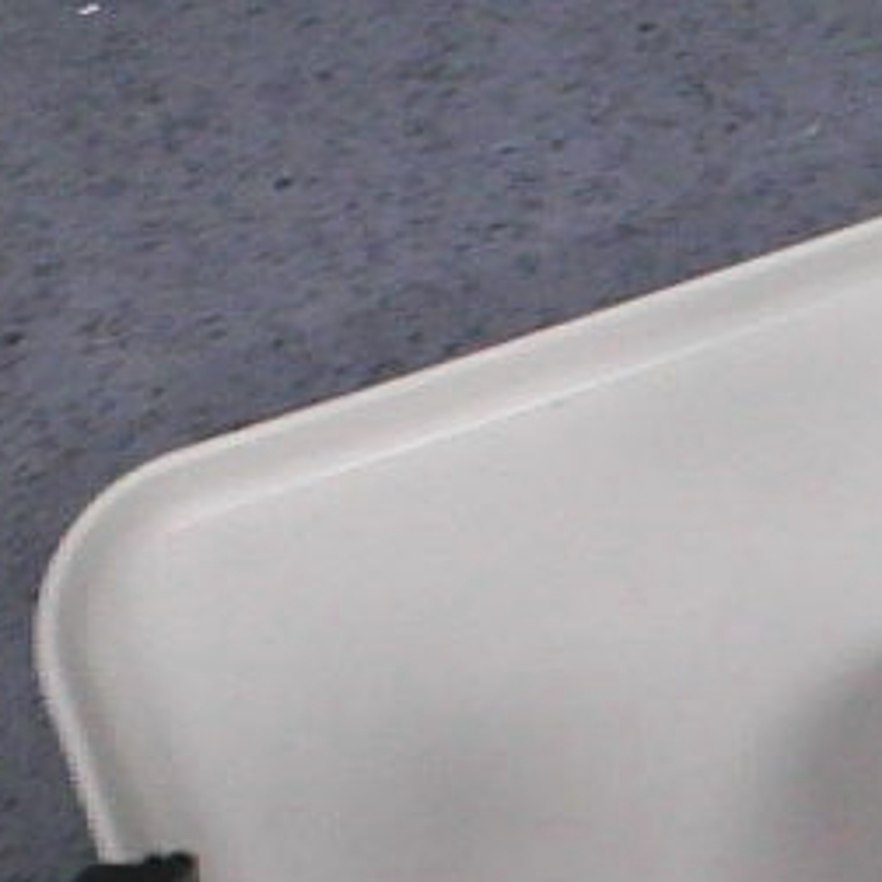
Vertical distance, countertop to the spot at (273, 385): 0.0 centimeters
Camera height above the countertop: 30.6 centimeters
